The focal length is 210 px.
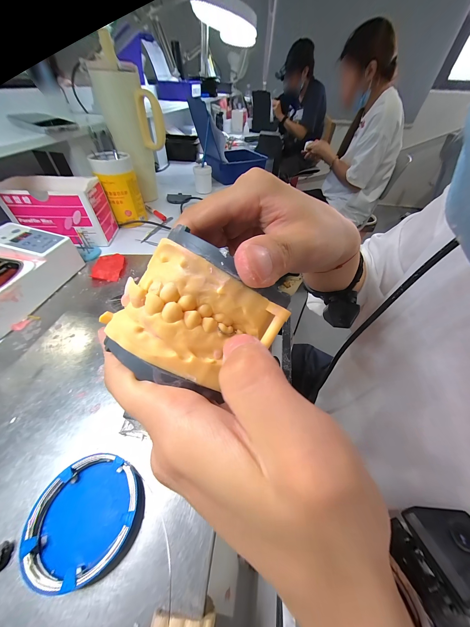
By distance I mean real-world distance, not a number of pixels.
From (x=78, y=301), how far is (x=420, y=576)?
450 millimetres

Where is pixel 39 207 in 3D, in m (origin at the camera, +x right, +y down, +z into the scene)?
(-0.352, -0.190, 0.375)

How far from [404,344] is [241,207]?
0.760ft

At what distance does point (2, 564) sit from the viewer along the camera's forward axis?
153mm

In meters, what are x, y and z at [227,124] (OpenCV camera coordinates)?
(-0.046, -1.147, 1.263)

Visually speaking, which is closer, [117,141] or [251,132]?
[117,141]

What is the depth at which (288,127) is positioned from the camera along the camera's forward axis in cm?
164.4

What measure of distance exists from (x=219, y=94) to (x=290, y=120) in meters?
0.646

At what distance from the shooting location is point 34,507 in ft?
0.553

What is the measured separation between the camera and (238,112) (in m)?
1.334

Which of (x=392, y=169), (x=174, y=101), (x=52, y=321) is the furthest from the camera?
(x=392, y=169)

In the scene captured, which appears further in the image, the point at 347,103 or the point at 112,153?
the point at 347,103

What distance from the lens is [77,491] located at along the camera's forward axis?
184 mm

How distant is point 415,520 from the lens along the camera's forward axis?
0.115m

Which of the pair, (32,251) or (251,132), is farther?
(251,132)

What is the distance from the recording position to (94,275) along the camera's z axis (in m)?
0.364

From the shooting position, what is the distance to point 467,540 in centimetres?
10.2

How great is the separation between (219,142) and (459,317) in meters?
0.738

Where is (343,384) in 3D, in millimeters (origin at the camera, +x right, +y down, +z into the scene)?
(168, 109, 321)

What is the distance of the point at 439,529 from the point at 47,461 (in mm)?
300

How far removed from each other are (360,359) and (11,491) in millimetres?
401

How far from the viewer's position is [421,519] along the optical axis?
113mm

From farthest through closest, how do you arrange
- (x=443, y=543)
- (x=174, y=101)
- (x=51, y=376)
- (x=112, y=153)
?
(x=174, y=101) → (x=112, y=153) → (x=51, y=376) → (x=443, y=543)
